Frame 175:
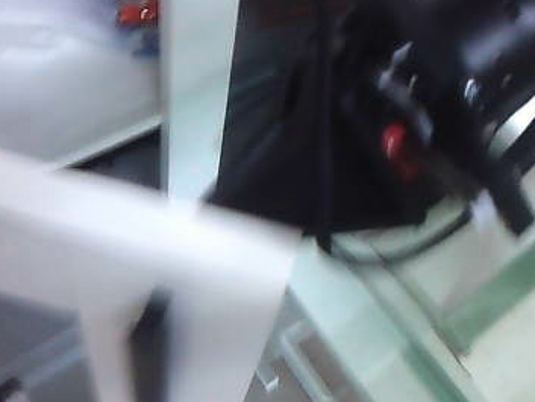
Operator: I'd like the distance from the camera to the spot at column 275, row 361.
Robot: 110.5 cm
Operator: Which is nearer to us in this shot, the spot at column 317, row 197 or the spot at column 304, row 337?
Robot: The spot at column 317, row 197
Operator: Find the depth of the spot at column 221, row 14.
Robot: 59.6 cm
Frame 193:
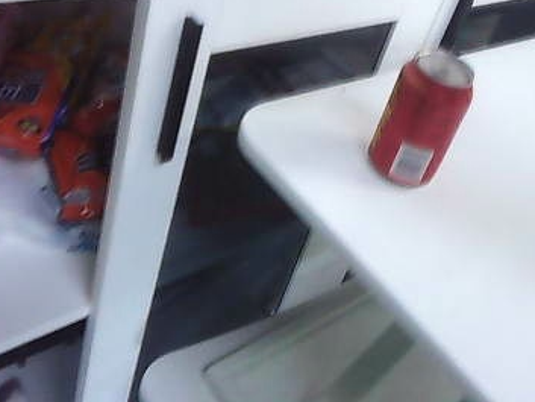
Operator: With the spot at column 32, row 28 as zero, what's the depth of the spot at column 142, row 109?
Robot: -32.0 cm
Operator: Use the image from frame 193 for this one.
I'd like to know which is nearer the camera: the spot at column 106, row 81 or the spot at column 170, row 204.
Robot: The spot at column 170, row 204
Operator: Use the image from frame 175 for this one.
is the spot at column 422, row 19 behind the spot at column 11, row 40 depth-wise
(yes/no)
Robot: No
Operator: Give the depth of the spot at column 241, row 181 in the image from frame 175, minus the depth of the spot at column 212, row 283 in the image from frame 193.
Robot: -68.4 cm
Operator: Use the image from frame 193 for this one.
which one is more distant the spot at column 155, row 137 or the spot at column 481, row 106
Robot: The spot at column 481, row 106
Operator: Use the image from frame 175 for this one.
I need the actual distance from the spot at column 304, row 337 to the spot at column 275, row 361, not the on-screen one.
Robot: 6.1 cm
